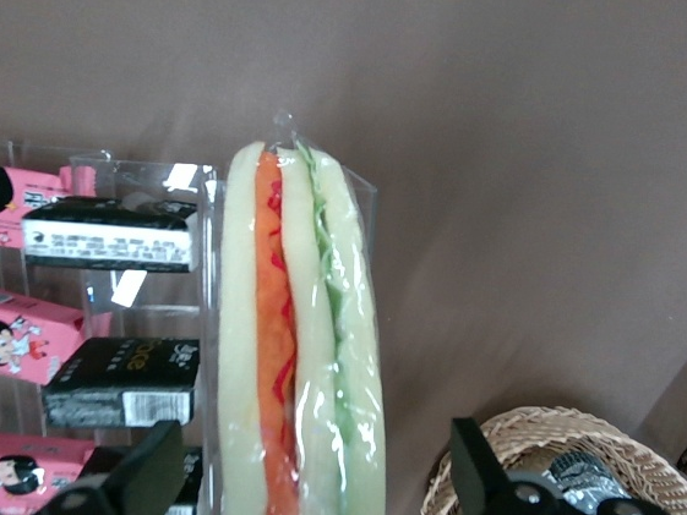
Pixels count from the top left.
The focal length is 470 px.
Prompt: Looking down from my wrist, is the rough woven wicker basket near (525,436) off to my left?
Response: no

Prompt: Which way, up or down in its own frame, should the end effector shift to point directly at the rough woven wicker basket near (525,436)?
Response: down

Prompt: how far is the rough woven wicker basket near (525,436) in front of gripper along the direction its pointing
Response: 19.9 centimeters

